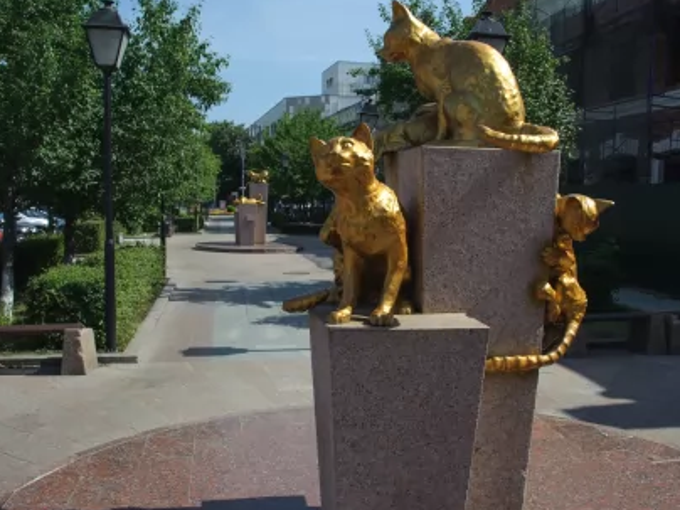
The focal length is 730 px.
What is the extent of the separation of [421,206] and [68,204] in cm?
1205

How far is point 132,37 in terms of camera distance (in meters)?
14.0

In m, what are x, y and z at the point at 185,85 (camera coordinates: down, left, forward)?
(-3.52, 3.19, 15.13)

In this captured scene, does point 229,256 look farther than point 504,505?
Yes

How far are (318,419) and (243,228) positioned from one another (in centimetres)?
2420

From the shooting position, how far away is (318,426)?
4018mm

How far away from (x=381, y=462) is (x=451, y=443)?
1.13ft

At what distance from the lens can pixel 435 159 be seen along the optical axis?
3.53m

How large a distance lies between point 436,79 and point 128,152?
10289 millimetres

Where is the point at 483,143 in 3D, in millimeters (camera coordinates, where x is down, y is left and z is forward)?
(-550, -714, 3595)

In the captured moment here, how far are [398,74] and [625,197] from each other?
7468 mm

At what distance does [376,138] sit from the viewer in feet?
13.6

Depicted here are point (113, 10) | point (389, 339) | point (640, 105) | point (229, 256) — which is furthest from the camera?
point (229, 256)

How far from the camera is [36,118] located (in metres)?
11.0

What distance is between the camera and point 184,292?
1609 centimetres

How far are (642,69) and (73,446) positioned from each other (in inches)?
756

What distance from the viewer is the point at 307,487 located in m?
4.99

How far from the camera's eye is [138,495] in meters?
4.84

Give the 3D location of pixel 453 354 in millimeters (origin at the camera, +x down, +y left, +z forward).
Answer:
(453, -519, 3302)

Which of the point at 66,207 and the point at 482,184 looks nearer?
the point at 482,184

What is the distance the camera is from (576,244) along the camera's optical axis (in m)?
16.5

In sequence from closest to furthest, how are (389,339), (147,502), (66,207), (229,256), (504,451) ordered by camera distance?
(389,339), (504,451), (147,502), (66,207), (229,256)

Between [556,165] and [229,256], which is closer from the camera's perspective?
[556,165]
